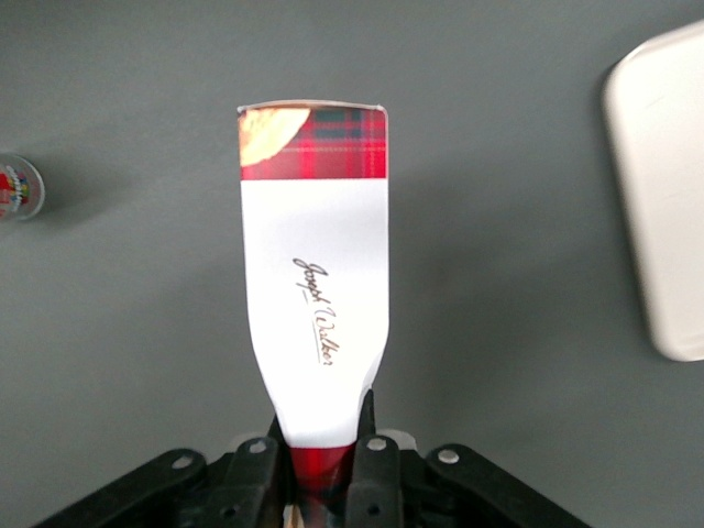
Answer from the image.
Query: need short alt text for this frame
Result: Gripper holding a Joseph Walker package
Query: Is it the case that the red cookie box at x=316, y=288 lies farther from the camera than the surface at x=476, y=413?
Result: No
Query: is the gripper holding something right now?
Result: Yes, it is.
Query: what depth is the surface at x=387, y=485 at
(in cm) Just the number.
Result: 9.2
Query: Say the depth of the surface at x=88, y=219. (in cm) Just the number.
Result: 31.8
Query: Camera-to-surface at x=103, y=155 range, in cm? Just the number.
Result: 31.0
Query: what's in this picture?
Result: A black gripper holds a white and red tartan Joseph Walker package over a grey surface, with a pale rounded-corner object at the right and part of a small clear item with a colourful label at the left.
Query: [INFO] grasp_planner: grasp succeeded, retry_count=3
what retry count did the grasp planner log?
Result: It logged a retry count of 3.
